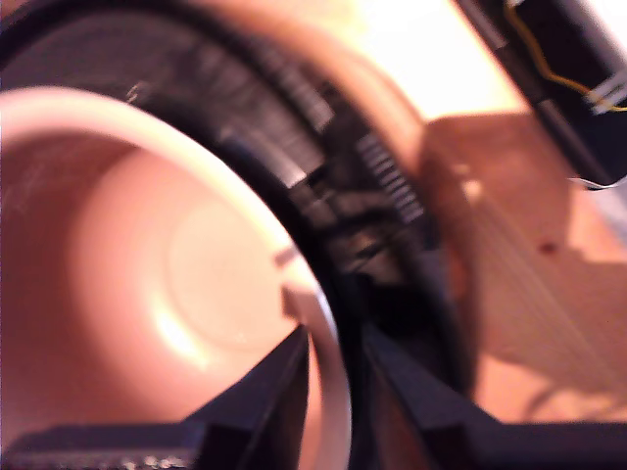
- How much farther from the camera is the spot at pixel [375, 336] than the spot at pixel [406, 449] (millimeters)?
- The spot at pixel [375, 336] is 33 mm farther back.
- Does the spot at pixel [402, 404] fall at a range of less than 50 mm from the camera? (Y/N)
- N.
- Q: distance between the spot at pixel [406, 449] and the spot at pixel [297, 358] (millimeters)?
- Around 33 mm.
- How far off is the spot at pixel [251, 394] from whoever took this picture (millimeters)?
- The camera is 91 mm from the spot at pixel [251, 394].
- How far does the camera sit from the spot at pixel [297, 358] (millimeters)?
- 107 mm.
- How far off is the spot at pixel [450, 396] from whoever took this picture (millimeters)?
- Approximately 87 mm.
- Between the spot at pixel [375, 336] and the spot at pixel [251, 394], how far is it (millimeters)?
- That's roughly 41 mm.
